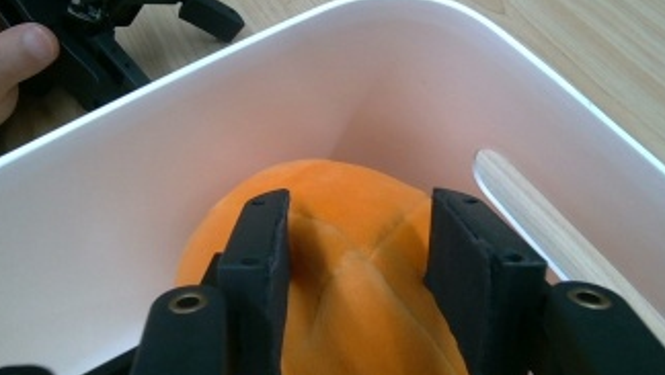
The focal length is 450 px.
1. How far does the camera sit from point (481, 42) (cm)? Answer in JSON.
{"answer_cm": 12}
2. How much distance lies between point (323, 261) and point (235, 72), point to point (cm)? Answer in JSON.
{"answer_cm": 6}
3. From where this photo was taken, how far away is point (232, 130) (cm)? Answer in JSON.
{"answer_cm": 14}
